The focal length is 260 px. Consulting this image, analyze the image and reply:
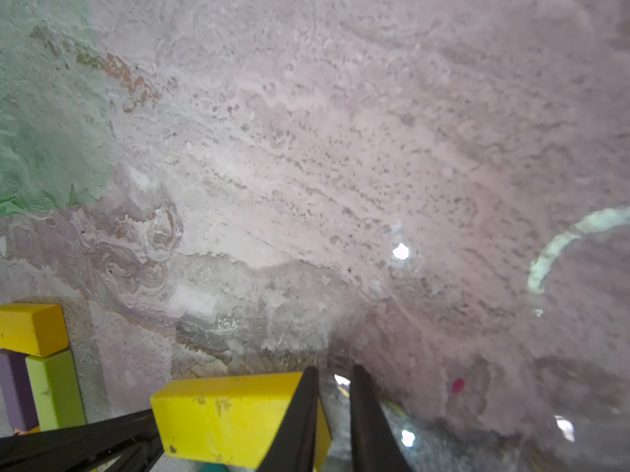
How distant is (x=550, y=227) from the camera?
65mm

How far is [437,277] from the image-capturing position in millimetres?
80

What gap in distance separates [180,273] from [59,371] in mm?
144

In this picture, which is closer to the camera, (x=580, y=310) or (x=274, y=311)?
(x=580, y=310)

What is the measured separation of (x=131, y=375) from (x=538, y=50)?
23.3 cm

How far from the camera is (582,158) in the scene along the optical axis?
6.1 cm

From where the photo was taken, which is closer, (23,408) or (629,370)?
(629,370)

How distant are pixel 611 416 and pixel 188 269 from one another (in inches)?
6.15

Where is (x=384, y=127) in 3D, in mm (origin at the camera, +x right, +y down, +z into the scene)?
(22, -32, 81)

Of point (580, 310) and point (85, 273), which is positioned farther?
point (85, 273)

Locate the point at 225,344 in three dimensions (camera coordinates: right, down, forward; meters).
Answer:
(-0.041, 0.047, 0.127)

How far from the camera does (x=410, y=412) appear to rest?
0.295 feet

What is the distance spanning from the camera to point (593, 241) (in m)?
0.06

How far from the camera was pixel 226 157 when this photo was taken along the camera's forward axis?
0.370ft

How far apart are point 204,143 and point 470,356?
0.410 ft

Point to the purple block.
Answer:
(13,384)

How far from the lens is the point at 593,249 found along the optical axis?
6.2 cm

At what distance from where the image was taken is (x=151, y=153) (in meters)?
0.13
